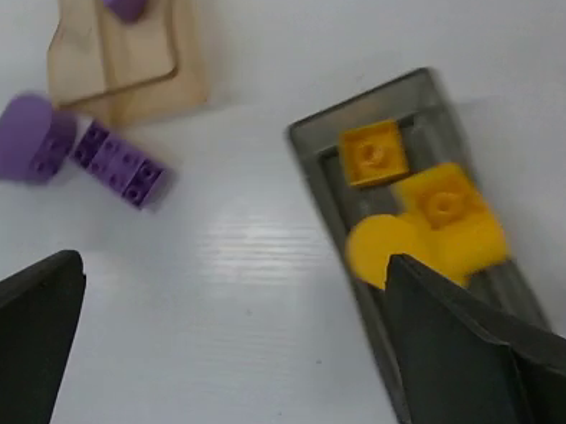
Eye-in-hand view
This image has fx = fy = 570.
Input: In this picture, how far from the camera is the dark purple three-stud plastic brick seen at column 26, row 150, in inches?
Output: 14 inches
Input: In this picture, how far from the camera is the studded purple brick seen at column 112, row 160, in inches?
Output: 14 inches
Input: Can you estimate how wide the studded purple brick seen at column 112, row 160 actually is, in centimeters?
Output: 3 centimeters
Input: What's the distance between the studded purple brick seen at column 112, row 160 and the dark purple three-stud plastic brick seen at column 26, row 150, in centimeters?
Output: 6 centimeters
